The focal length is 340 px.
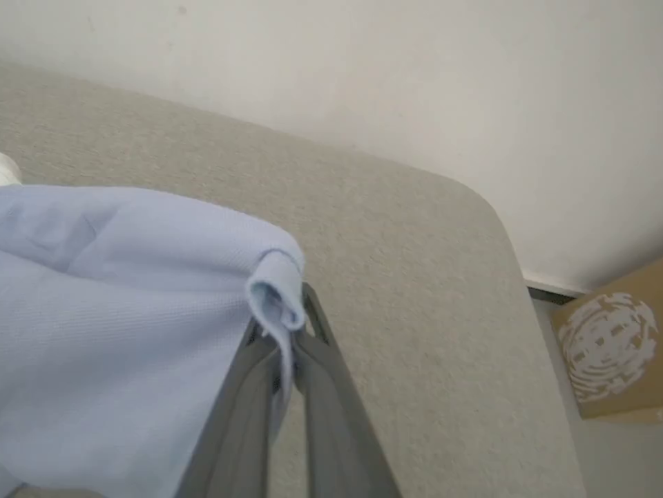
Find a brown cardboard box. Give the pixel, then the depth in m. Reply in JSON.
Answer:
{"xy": [630, 346], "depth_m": 0.668}

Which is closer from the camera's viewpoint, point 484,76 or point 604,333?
point 484,76

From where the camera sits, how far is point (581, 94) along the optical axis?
0.489 meters

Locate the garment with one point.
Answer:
(126, 277)

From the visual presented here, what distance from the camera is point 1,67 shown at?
0.319 meters

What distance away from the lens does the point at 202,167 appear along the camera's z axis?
1.017 feet

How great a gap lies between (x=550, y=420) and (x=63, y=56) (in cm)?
72.5

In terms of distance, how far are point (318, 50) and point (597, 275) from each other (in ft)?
2.460

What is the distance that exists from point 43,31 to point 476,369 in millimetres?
664

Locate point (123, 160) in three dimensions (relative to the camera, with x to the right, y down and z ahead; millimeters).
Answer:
(-182, -78, 283)

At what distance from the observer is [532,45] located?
1.462 feet

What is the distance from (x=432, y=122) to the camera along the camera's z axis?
20.74 inches

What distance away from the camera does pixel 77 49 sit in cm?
44.7

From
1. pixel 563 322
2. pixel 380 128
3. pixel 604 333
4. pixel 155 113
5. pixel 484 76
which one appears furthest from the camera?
pixel 563 322

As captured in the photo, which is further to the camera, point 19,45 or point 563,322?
point 563,322

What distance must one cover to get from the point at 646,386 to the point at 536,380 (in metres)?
0.504

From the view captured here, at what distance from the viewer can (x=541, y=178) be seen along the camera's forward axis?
1.962 feet

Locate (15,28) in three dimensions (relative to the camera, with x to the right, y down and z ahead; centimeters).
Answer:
(-43.3, -30.6, 42.2)

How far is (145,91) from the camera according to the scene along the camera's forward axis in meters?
0.493
